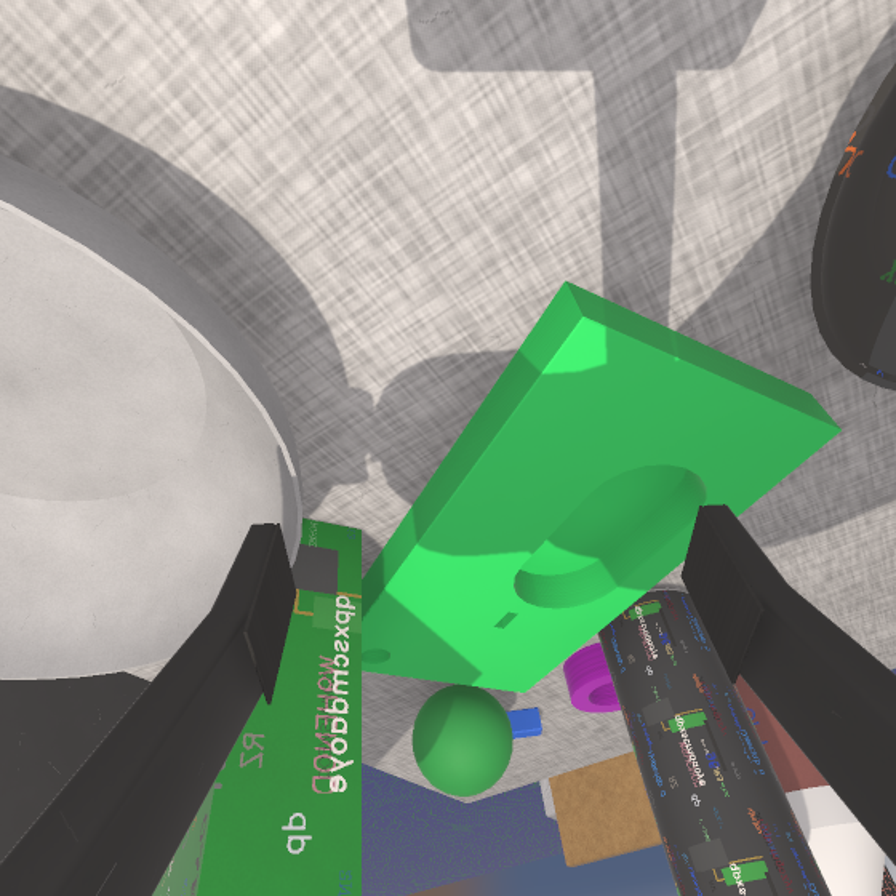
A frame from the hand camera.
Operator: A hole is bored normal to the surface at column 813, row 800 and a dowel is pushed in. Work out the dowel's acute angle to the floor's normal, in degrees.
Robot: 90°
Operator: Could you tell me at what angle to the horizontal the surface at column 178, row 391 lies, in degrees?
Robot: 0°
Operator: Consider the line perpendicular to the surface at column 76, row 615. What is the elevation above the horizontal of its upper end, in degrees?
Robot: 24°
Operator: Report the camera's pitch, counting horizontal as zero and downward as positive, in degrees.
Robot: 46°
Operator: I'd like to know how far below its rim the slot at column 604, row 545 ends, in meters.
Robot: 0.02 m
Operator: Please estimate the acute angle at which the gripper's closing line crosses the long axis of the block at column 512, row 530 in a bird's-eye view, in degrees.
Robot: 61°
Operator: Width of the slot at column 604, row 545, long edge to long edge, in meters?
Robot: 0.05 m
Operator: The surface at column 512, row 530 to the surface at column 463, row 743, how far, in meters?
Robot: 0.15 m
